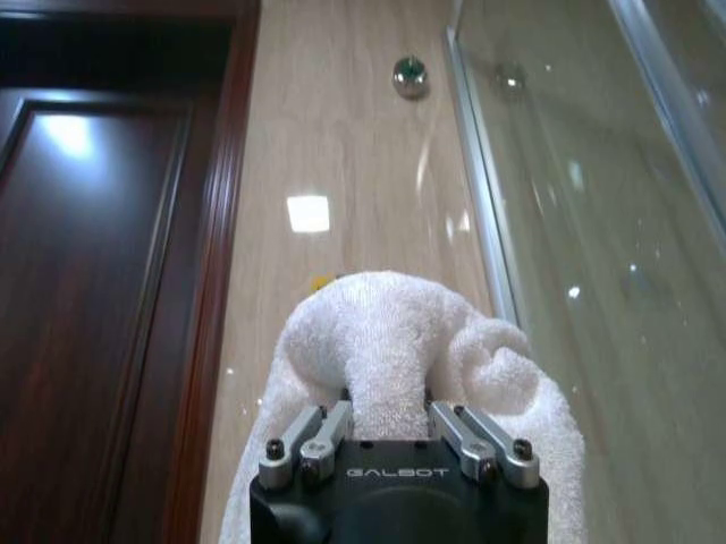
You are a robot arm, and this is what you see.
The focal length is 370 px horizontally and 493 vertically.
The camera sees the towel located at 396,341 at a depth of 20 cm.
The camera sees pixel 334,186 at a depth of 81 cm.
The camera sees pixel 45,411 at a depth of 69 cm.
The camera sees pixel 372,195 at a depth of 81 cm.
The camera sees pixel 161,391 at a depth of 71 cm.
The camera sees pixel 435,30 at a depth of 104 cm.
